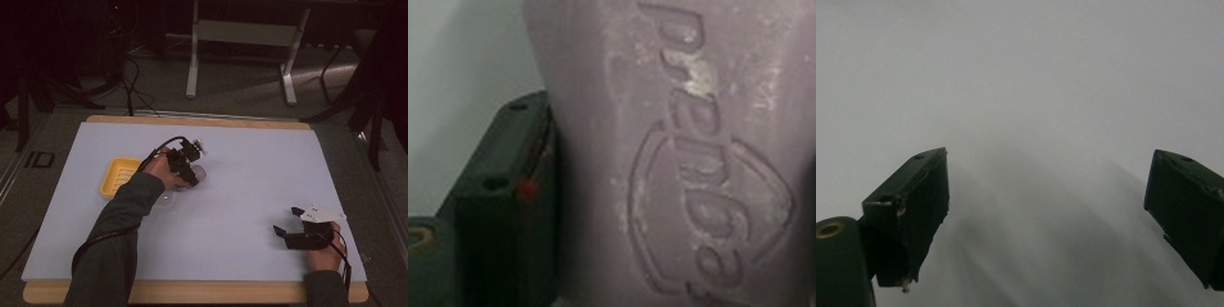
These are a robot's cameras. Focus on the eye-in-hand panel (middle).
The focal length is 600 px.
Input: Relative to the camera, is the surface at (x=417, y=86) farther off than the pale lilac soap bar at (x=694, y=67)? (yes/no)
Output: Yes
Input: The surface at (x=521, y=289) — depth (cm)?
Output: Around 7.5 cm
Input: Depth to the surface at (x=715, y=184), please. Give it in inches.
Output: Around 3.1 in
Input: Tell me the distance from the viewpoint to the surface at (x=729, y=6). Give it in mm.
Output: Around 78 mm
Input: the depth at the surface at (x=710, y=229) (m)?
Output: Around 0.078 m
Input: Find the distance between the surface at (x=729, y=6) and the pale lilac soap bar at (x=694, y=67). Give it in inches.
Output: Around 0.4 in
